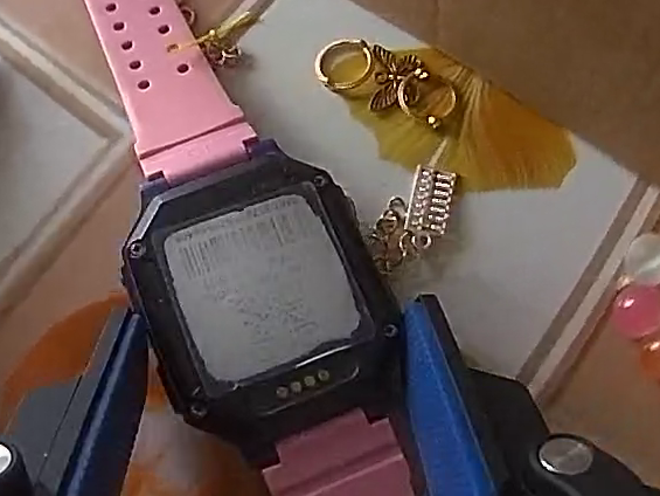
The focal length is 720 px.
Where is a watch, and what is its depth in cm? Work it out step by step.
Pixel: (261, 296)
Endpoints: (161, 369), (376, 271)
Apparent span = sqrt((376 - 161)**2 + (369 - 271)**2) = 236 px
True span ~ 4.0 cm
Distance from the camera = focal length * true span / apparent span = 720 * 4.0 / 236 = 12.2 cm
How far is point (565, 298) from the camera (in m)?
0.128
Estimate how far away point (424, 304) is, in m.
0.114
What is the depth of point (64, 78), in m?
0.168
